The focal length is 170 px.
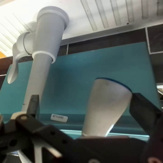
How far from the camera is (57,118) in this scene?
0.217m

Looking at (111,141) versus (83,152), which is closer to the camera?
(83,152)

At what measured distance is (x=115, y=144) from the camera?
0.306 feet

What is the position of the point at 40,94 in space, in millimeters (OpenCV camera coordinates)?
(-57, 19, 227)

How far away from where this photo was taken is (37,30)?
0.257 metres

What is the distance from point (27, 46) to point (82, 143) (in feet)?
0.679

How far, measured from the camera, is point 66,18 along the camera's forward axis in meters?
0.277

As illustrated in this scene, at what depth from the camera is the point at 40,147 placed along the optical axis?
90 millimetres

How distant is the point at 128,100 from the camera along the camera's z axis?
16.8cm

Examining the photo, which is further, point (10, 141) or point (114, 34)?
point (114, 34)

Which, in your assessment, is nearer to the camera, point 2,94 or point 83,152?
point 83,152

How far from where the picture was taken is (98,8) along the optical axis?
26.3cm

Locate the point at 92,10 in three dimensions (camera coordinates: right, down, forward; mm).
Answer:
(16, -112, 266)

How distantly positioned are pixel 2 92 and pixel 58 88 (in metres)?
0.114

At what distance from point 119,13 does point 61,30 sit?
9.5 centimetres

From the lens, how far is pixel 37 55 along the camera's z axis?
24.0cm

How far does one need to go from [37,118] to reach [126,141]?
0.067 meters
